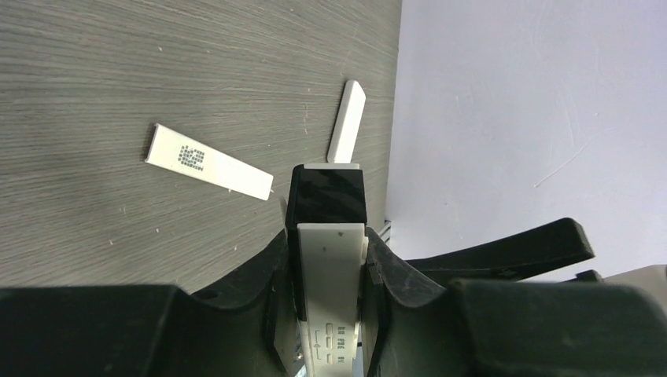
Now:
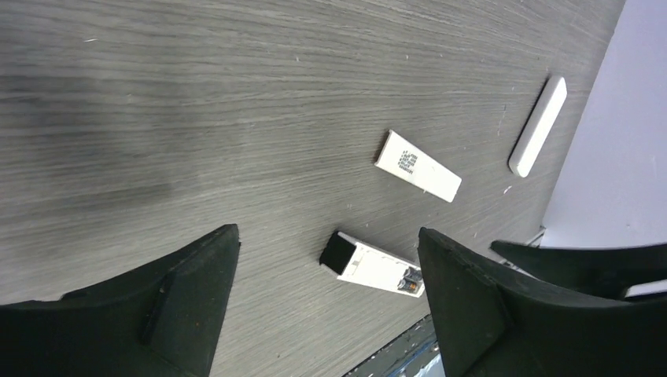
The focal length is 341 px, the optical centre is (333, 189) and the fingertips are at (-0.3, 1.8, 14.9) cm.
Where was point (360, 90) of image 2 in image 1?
[100, 80]
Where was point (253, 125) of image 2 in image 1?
out of view
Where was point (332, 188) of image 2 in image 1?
[87, 189]
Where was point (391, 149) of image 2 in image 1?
[162, 144]
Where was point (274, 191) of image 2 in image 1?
out of view
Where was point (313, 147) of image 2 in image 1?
[38, 141]
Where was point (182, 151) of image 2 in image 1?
out of view
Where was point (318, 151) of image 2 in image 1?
[48, 146]
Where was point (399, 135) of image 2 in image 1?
[173, 130]
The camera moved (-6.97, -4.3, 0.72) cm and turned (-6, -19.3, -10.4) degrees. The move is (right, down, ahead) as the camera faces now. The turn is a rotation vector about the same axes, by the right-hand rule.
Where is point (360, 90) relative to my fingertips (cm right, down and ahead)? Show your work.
Match in image 1: (100, 80)
Lens distortion: small
Corrected for the turn = (100, 80) rotated by (6, 19.3, 10.4) degrees = (258, 31)
Shift in x = 258 − 360 = -102 px
Pixels from centre = 258 − 333 = -75 px
Depth = (focal length × move right − pixels from centre × move ahead) ÷ shift = (341 × (-6.97) − (-75) × 0.72) ÷ (-102) = (-2376.77 − (-54)) ÷ (-102) = -2322.77 ÷ (-102) = 22.8 cm
Right of the camera = (x − centre x) × depth ÷ focal length = (360 − 333) × 22.8 ÷ 341 = 1.8 cm
Down from the camera = (y − centre y) × depth ÷ focal length = (90 − 189) × 22.8 ÷ 341 = -6.6 cm
From the fingertips = (right, down, depth) − fingertips = (1.8, -6.6, 22.8) − (-0.3, 1.8, 14.9) = (2.1, -8.4, 7.9) cm
If I closed now, would that point be between the fingertips? no
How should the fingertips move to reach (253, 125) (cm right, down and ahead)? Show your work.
Match in image 1: out of view, so can't triangulate
Estimated depth ≈ 17.7 cm
Right of the camera = (x − centre x) × depth ÷ focal length = (253 − 333) × 17.7 ÷ 341 = -4.2 cm
Down from the camera = (y − centre y) × depth ÷ focal length = (125 − 189) × 17.7 ÷ 341 = -3.3 cm
From the fingertips = (right, down, depth) − fingertips = (-4.2, -3.3, 17.7) − (-0.3, 1.8, 14.9) = (-3.9, -5.1, 2.8) cm
If I closed now, would that point be between the fingertips? no
